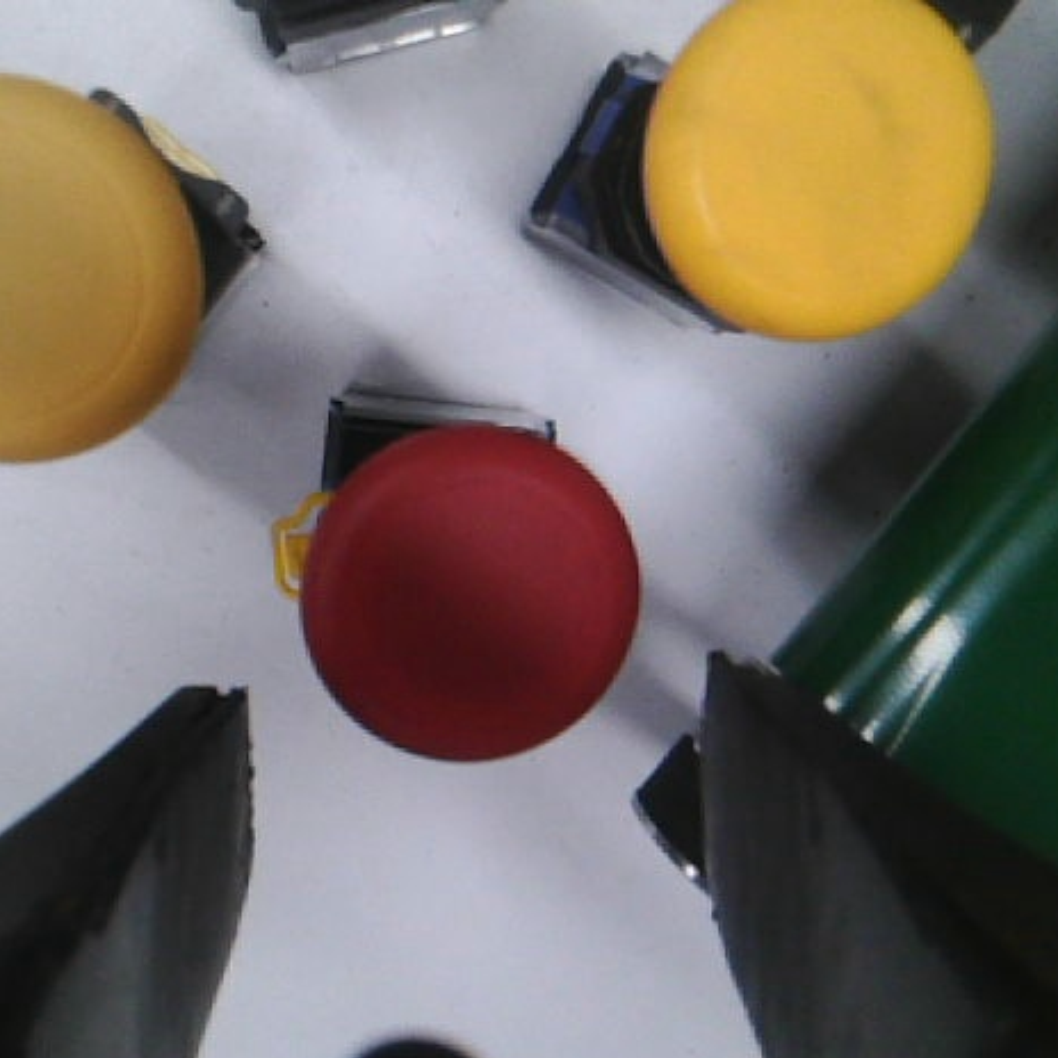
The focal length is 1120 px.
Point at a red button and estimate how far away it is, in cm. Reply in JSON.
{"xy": [468, 593], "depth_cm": 12.5}
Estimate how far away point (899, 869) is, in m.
0.076
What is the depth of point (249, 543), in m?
0.198
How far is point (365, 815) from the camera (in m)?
0.209
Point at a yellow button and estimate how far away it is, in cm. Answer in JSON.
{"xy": [3, 272], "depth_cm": 11.3}
